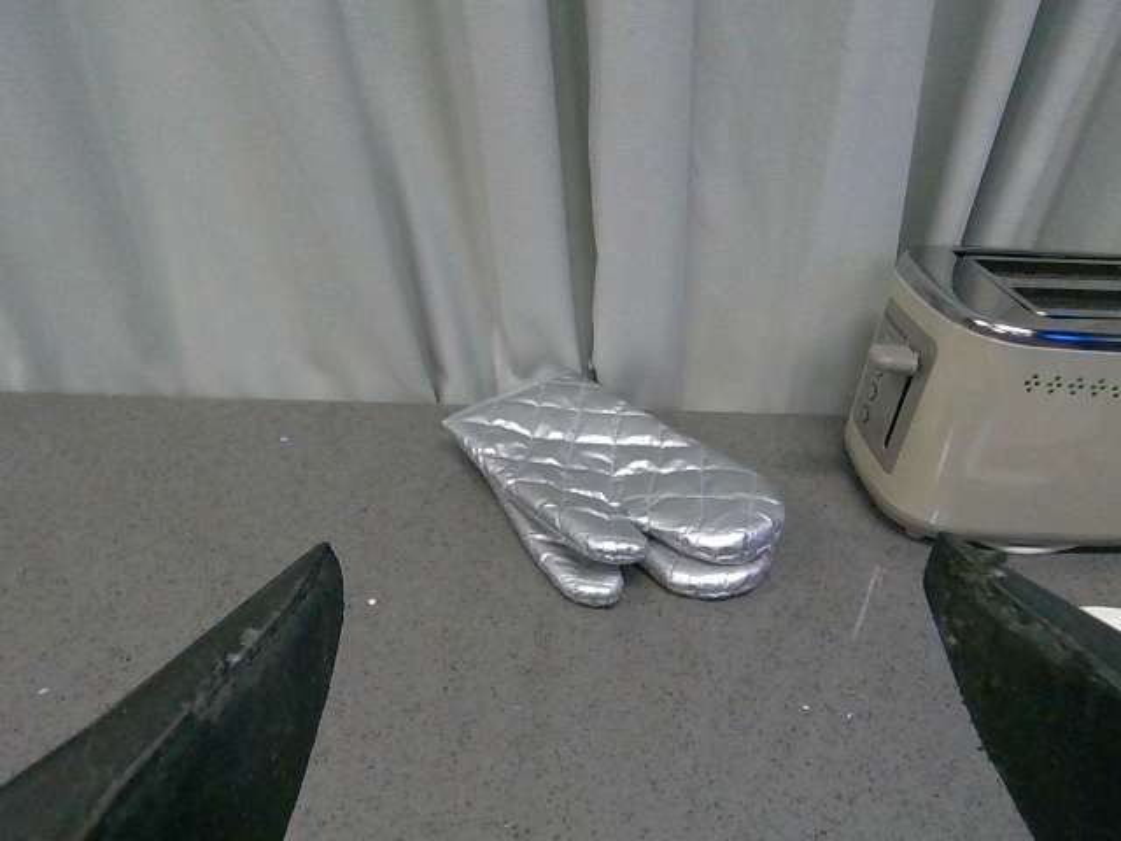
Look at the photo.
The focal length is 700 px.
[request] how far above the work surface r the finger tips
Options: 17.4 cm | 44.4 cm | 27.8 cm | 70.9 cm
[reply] 27.8 cm
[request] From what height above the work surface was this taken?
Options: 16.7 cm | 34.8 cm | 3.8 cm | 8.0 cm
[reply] 34.8 cm
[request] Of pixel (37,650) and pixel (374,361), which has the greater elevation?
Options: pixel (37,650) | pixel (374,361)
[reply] pixel (374,361)
